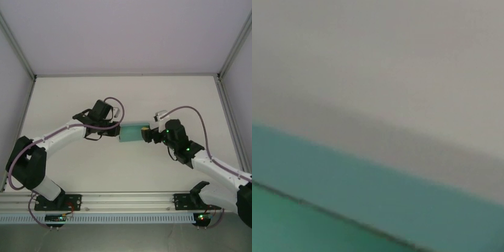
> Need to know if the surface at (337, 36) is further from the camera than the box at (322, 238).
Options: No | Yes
Yes
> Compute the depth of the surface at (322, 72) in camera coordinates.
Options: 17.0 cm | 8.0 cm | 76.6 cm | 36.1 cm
36.1 cm
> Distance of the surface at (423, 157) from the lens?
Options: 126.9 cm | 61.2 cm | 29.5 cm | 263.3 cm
29.5 cm
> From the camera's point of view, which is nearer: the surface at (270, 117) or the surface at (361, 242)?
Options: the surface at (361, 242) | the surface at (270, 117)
the surface at (361, 242)
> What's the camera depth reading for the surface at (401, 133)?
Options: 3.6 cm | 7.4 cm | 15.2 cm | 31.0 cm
31.0 cm
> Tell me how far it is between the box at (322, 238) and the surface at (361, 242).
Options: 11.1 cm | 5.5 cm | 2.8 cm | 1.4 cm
1.4 cm
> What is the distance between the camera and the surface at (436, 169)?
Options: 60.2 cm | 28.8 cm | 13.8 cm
28.8 cm
